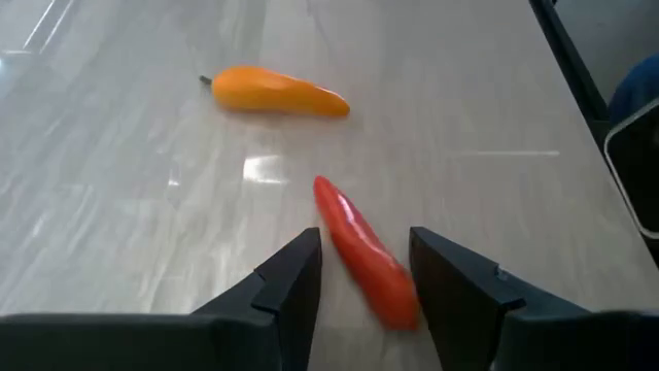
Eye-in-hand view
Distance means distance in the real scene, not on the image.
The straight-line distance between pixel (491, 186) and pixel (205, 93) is 12.2 cm.
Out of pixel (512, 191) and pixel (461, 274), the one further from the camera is pixel (512, 191).
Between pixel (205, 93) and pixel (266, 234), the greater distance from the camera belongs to pixel (205, 93).
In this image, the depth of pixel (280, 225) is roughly 11.5 cm.
